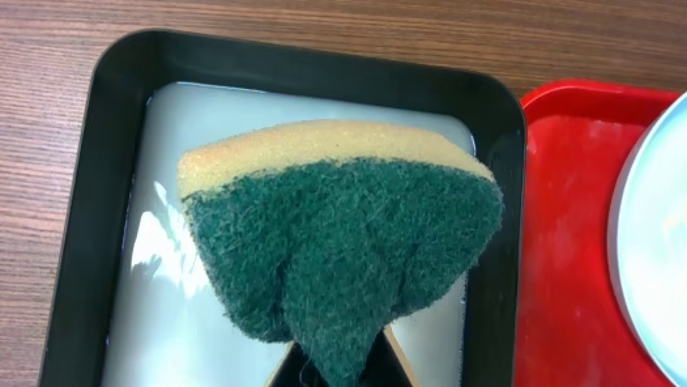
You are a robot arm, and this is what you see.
### Tell me how far it is between point (362, 113) and point (438, 117). Answer in millimetres. Tell me briefly.
The distance of point (362, 113) from point (438, 117) is about 40 mm.

### Tell me how far it is between point (507, 132) and point (52, 200). Answer in millimetres. Tell me briefly.
The distance of point (507, 132) from point (52, 200) is about 221 mm.

### Tell me how far it is between point (585, 183) and point (174, 156). Answer in millimetres. Tell me briefly.
The distance of point (585, 183) from point (174, 156) is about 216 mm.

### Depth ordering question: point (507, 132) in front of point (379, 260) relative to the camera? Return a boolean.
False

### Tell me the distance from the viewpoint to point (174, 156). Answer in millimetres. Tell me briefly.
From where the picture was taken, point (174, 156) is about 212 mm away.

